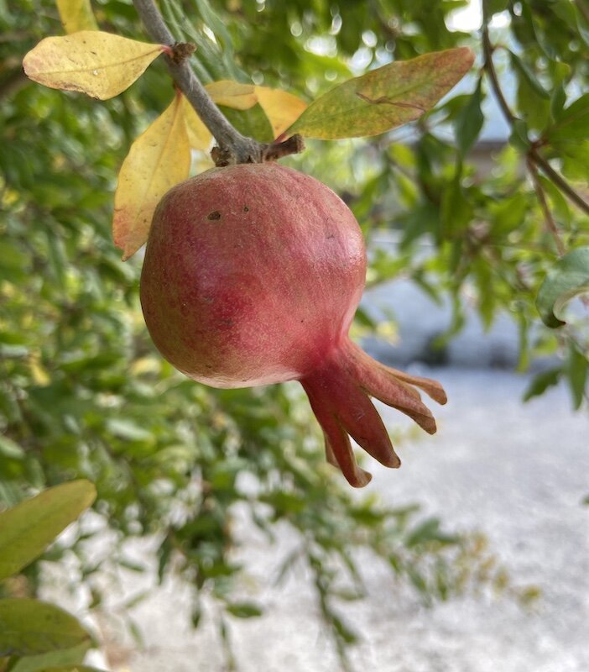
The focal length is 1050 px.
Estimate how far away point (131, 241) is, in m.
0.320
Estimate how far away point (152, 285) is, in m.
0.285
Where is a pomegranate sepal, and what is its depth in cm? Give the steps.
Pixel: (357, 411)
Opposite edges: (330, 354), (399, 464)
Apparent span = sqrt((399 - 330)^2 + (464 - 354)^2) = 130 px
True span: about 3.8 cm
Distance from the camera = focal length * true span / apparent span = 1050 * 3.8 / 130 = 30.7 cm
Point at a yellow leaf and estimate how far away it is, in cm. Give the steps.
Pixel: (149, 176)
Opposite edges: (122, 259), (181, 96)
Apparent span = sqrt((181 - 122)^2 + (259 - 96)^2) = 173 px
True span: about 5.3 cm
Distance from the camera = focal length * true span / apparent span = 1050 * 5.3 / 173 = 32.2 cm
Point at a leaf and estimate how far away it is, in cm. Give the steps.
Pixel: (384, 96)
Opposite edges: (289, 134), (473, 59)
Apparent span = sqrt((473 - 289)^2 + (134 - 59)^2) = 199 px
True span: about 5.6 cm
Distance from the camera = focal length * true span / apparent span = 1050 * 5.6 / 199 = 29.5 cm
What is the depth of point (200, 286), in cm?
27.3
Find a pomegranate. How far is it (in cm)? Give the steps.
Pixel: (272, 301)
Opposite edges: (176, 186), (398, 465)
Apparent span = sqrt((398 - 176)^2 + (465 - 186)^2) = 357 px
True span: about 9.6 cm
Distance from the camera = focal length * true span / apparent span = 1050 * 9.6 / 357 = 28.2 cm
